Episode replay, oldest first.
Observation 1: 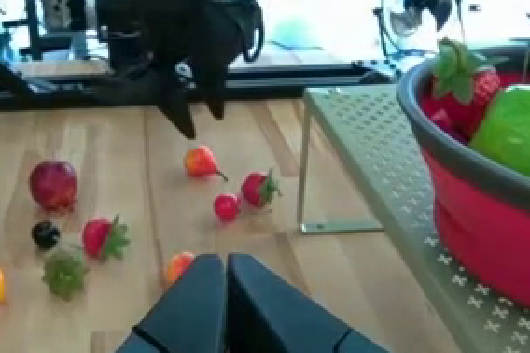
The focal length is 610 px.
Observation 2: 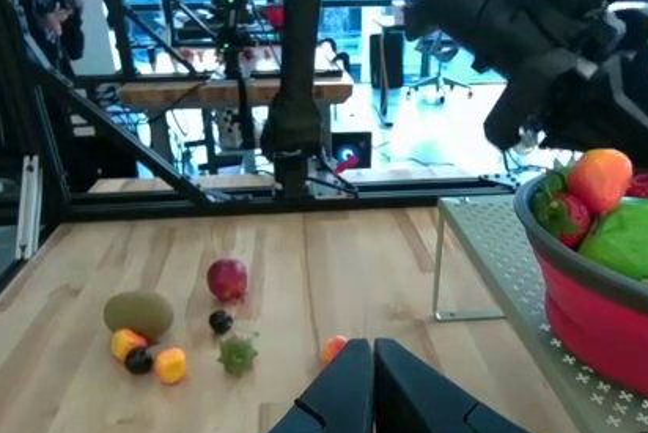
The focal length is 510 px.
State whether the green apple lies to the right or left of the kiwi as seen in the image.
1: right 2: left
1
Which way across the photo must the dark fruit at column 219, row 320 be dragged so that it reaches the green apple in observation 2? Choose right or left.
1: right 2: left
1
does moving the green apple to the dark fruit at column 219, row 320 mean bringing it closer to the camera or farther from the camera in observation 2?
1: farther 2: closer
1
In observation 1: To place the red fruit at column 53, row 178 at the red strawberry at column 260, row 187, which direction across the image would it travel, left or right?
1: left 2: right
2
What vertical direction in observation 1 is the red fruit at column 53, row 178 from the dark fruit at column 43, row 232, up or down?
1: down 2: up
2
